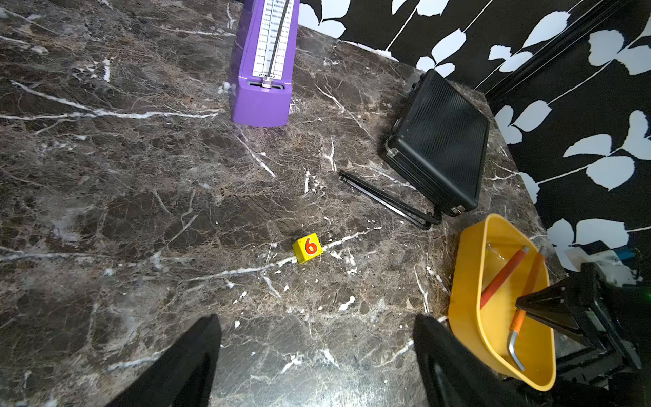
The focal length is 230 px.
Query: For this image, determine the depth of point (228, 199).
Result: around 31.1 centimeters
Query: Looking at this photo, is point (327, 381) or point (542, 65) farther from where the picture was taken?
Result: point (542, 65)
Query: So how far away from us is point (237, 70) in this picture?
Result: around 31.5 centimeters
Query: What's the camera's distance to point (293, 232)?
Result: around 32.8 centimeters
